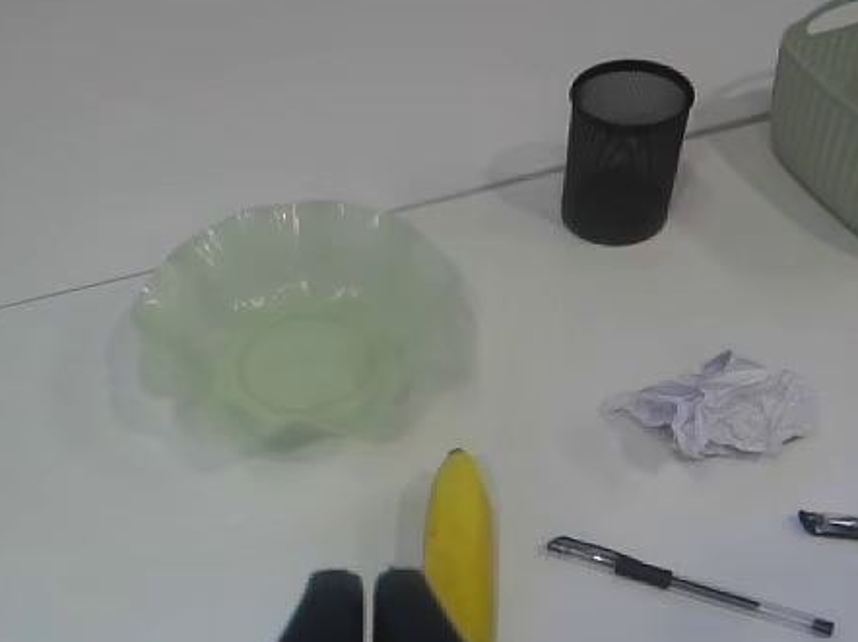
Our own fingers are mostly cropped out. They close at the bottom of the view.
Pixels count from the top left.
fingertip distance (the banana near (457, 516)) = 414 millimetres
